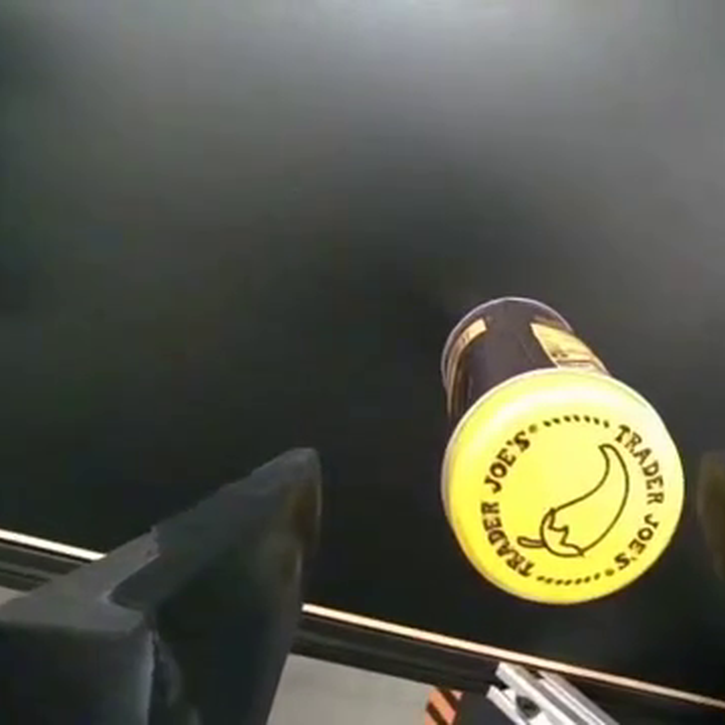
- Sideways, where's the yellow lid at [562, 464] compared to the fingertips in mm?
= right 12
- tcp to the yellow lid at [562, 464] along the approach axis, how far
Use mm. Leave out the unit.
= 22
